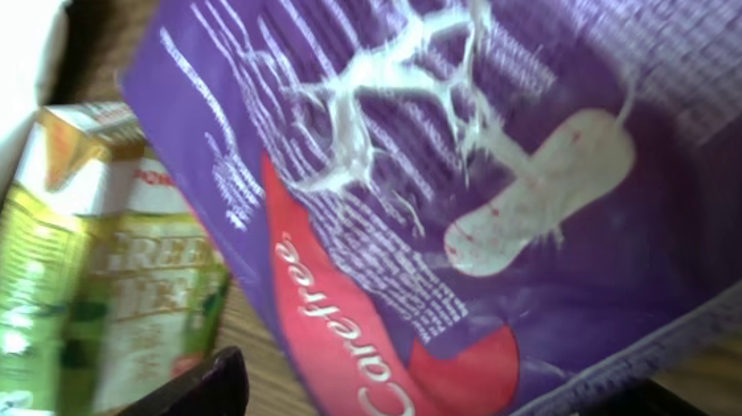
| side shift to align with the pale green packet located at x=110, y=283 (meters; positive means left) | 0.095 |
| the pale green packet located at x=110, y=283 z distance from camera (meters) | 0.135 |
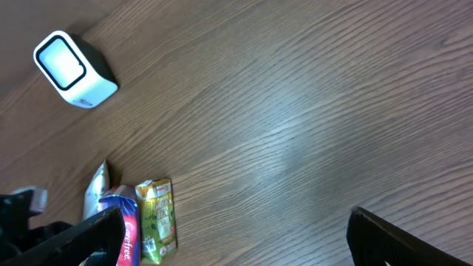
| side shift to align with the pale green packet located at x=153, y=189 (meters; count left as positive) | 0.138 |
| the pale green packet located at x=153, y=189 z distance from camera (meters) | 0.404 |
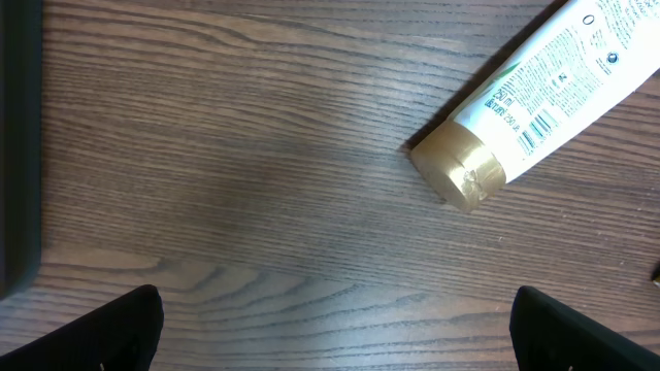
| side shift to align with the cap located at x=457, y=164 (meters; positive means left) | -0.065 |
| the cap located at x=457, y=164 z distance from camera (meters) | 0.171 |
